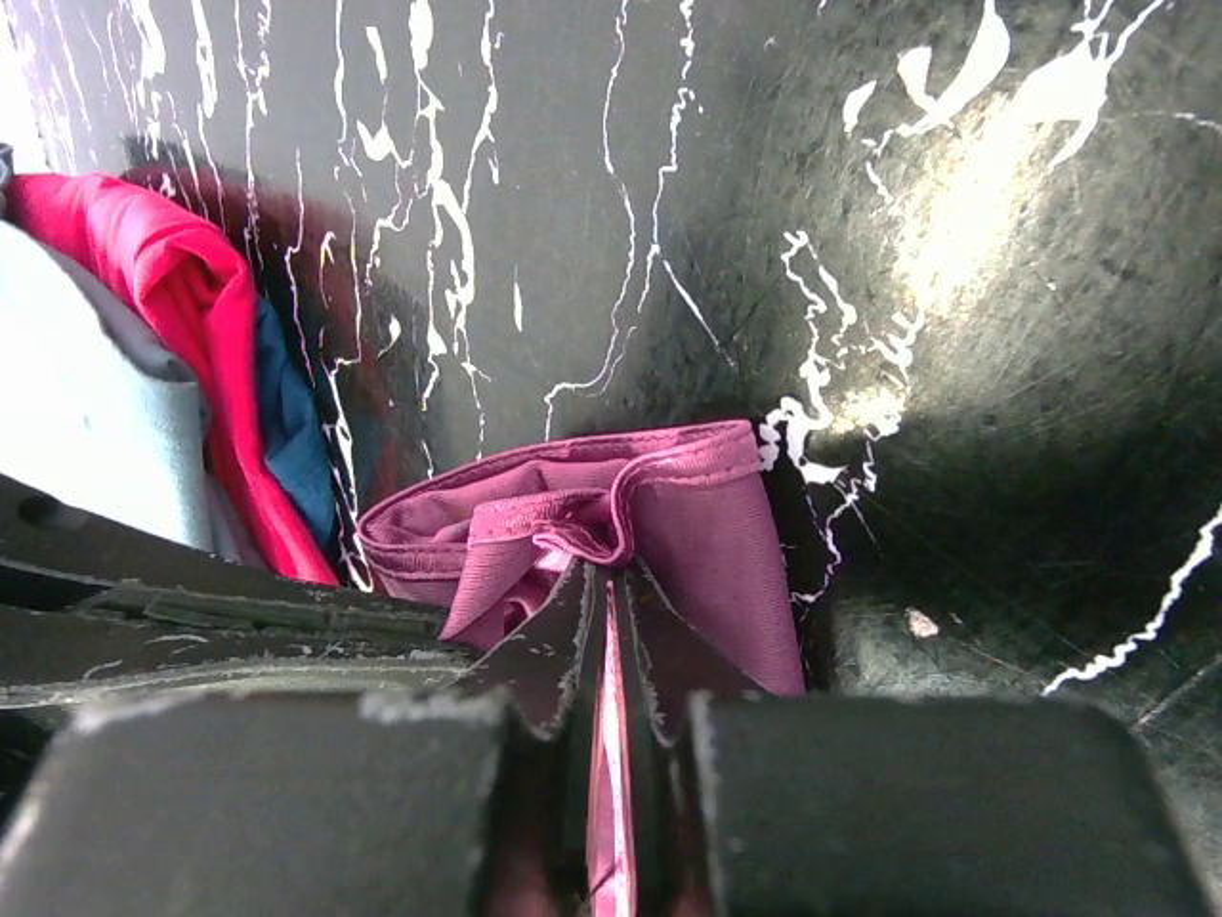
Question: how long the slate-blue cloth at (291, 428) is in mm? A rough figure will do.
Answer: 81

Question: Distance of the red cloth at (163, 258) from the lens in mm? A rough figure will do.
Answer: 231

